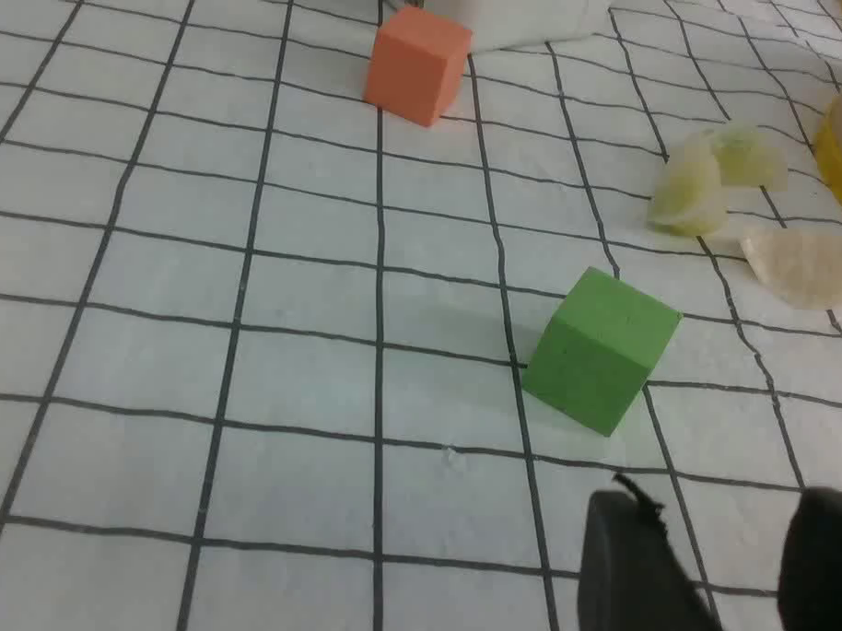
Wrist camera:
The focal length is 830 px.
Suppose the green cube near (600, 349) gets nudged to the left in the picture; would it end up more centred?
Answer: yes
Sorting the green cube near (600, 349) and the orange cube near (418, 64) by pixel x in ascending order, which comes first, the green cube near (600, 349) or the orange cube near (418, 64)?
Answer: the orange cube
